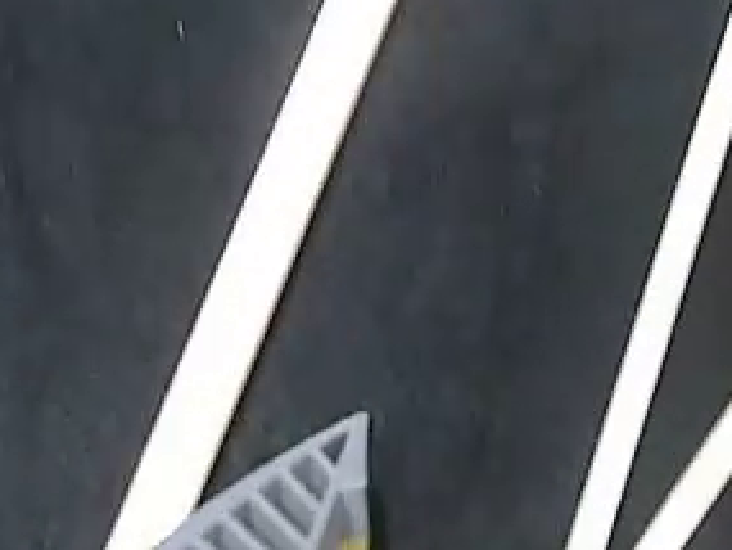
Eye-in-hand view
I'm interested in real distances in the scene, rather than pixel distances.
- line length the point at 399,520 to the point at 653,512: 0.044 m.
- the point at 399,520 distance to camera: 0.202 m.
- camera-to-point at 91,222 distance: 0.208 m.
